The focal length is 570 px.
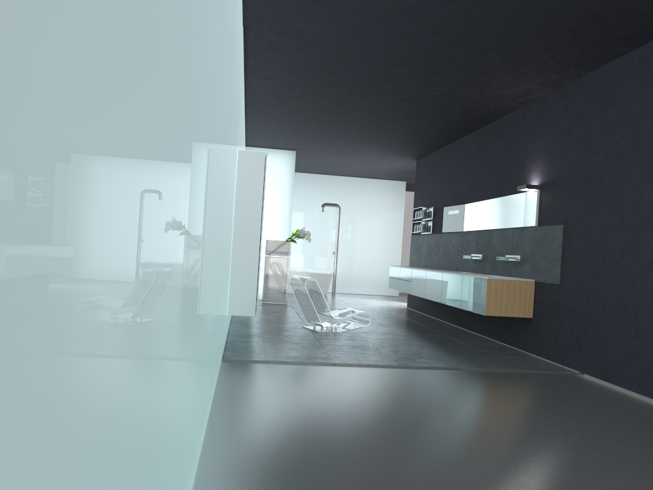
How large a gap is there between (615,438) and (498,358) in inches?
130

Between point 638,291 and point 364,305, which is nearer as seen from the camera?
point 638,291

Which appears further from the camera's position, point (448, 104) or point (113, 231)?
point (448, 104)

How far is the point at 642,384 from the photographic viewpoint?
5912 millimetres

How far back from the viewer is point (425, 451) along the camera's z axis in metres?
3.83

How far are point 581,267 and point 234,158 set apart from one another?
4.49 metres

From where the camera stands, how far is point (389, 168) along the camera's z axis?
16110 mm

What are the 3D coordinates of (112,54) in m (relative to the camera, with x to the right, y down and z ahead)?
(-0.30, -0.29, 0.80)

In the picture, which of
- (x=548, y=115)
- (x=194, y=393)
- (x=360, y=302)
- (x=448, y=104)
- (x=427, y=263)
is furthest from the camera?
(x=360, y=302)

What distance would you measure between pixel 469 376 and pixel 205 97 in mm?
5047

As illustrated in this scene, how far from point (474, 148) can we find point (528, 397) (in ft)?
20.8

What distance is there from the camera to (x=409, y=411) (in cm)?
481

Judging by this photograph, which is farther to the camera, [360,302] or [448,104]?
[360,302]

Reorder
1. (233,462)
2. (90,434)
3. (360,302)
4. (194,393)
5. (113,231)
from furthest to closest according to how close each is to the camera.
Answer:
(360,302) → (233,462) → (194,393) → (113,231) → (90,434)

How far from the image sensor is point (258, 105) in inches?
392

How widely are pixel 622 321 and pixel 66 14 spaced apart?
6788 mm

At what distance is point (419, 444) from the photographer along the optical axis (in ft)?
13.0

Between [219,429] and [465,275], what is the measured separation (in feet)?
19.0

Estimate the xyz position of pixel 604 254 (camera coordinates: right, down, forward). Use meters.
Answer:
(3.28, -0.04, 6.68)

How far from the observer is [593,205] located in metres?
6.95

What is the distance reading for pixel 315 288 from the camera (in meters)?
9.16

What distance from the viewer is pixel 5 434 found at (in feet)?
1.67

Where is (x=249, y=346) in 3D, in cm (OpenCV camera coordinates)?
(-100, 116, 738)
